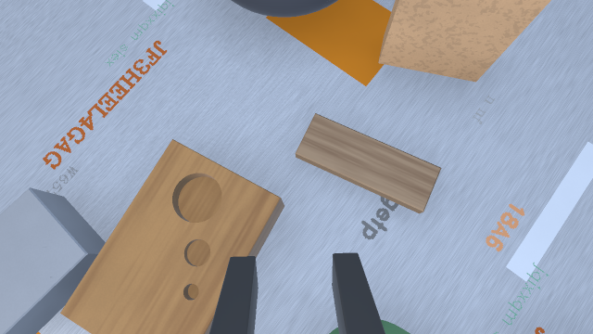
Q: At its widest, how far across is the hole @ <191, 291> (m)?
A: 0.008 m
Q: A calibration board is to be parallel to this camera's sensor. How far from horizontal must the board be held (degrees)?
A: 14 degrees
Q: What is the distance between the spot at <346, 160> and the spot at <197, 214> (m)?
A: 0.096 m
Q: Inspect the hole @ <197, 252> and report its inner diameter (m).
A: 0.014 m
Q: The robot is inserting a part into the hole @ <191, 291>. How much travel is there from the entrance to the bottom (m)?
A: 0.008 m
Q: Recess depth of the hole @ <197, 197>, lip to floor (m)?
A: 0.010 m
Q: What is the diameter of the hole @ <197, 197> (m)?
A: 0.028 m
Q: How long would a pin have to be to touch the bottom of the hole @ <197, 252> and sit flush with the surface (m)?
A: 0.005 m
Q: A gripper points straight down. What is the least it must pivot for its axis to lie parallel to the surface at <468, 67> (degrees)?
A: 0 degrees
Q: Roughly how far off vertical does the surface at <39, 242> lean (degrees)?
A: 90 degrees
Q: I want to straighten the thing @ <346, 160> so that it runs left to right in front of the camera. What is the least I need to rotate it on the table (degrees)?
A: 26 degrees
